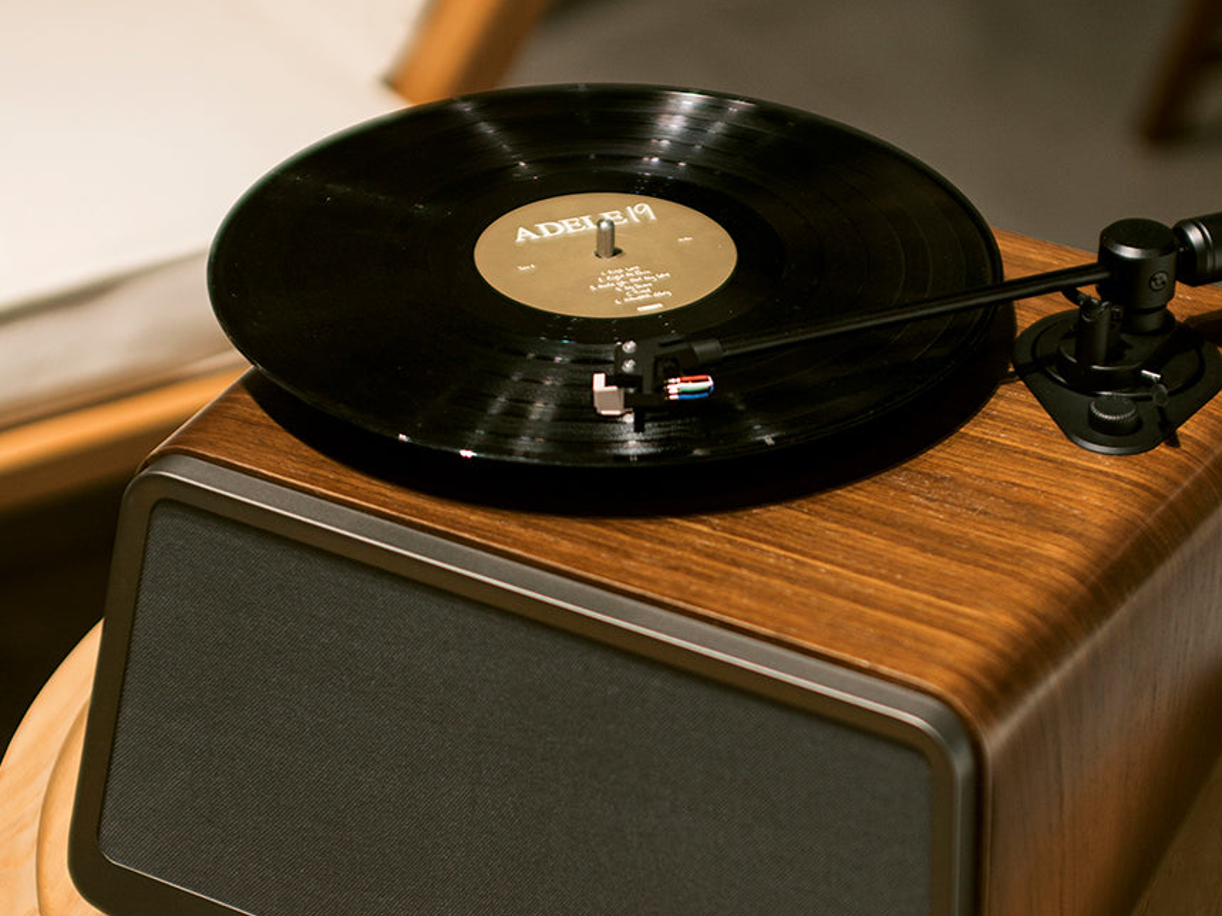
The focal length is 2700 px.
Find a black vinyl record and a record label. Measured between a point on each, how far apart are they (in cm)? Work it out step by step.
Black vinyl record: at (517, 353), depth ~ 98.2 cm
Record label: at (605, 256), depth ~ 103.4 cm
Offset in the image plane ~ 5.2 cm
Depth offset = 103.4 - 98.2 = 5.2 cm
Distance = sqrt(offset in the image plane**2 + depth offset**2) = sqrt(5.2**2 + 5.2**2) = 7.4 cm
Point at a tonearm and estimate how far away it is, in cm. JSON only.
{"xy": [1054, 357], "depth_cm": 102.3}
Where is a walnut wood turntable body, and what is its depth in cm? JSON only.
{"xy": [989, 619], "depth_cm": 90.5}
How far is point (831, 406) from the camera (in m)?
0.958
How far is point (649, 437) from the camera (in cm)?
94.3
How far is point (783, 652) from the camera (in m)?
0.899
